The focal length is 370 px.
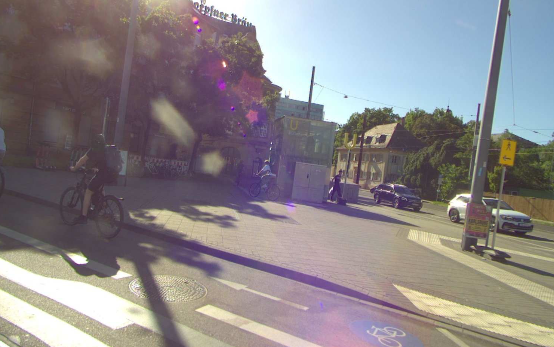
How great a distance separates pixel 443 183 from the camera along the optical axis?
5178 centimetres

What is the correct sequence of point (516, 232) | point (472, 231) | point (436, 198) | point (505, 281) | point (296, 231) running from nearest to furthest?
point (505, 281) → point (296, 231) → point (472, 231) → point (516, 232) → point (436, 198)

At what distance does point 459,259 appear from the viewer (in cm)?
887

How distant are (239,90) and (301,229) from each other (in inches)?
804

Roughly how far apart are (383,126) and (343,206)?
59.4 m

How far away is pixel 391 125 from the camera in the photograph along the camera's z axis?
239 feet

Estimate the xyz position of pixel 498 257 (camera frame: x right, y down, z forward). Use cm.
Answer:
(539, 197, 939)

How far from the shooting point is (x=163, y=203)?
417 inches

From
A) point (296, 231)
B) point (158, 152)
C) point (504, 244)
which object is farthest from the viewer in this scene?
point (158, 152)

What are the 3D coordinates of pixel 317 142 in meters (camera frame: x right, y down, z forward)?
(2.14, -1.59, 19.65)

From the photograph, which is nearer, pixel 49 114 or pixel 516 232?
pixel 516 232

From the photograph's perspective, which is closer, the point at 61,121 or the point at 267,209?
the point at 267,209

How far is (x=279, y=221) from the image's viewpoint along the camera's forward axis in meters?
10.2

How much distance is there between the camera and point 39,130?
24884mm

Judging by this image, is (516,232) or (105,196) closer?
(105,196)

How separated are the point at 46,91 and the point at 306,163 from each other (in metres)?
19.3

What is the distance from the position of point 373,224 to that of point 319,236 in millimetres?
4618

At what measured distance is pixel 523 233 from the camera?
1926 cm

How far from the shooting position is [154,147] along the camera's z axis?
35.2 metres

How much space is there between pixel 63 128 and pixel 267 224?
23.4 meters

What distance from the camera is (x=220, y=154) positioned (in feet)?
172

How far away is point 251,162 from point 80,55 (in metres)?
32.8

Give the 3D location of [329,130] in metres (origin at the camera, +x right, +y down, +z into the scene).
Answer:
(2.73, -2.20, 19.72)
